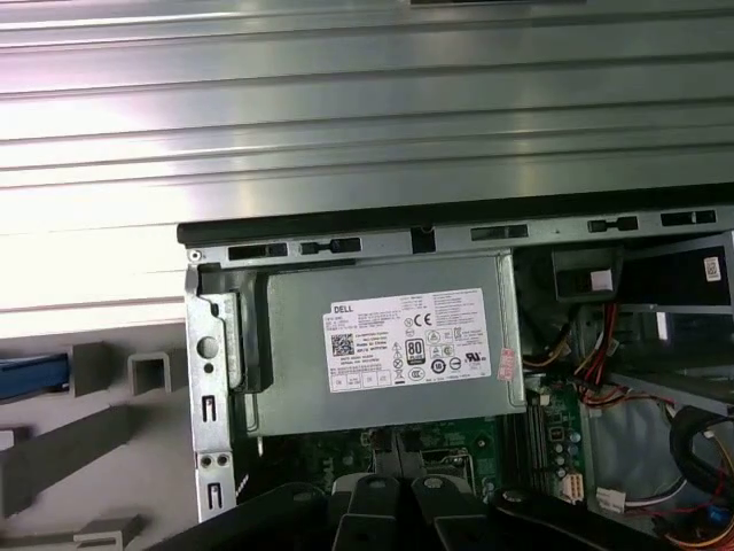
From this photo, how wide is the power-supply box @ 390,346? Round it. 3in
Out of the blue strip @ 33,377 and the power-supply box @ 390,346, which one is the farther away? the blue strip
